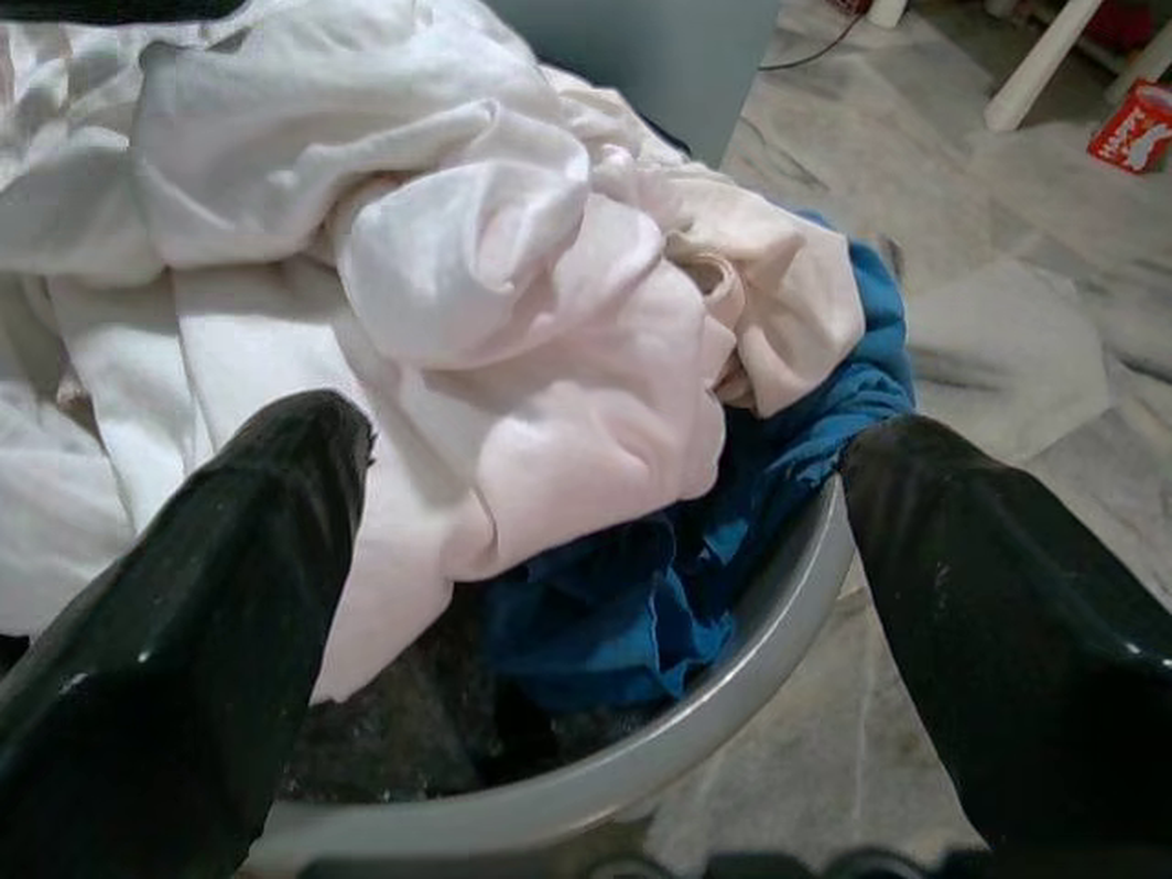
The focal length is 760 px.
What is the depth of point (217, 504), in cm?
7.0
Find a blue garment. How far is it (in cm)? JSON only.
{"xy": [605, 621], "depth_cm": 22.9}
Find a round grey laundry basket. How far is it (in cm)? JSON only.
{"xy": [782, 608], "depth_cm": 24.0}
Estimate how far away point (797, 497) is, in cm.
26.0
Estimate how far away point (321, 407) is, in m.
0.094
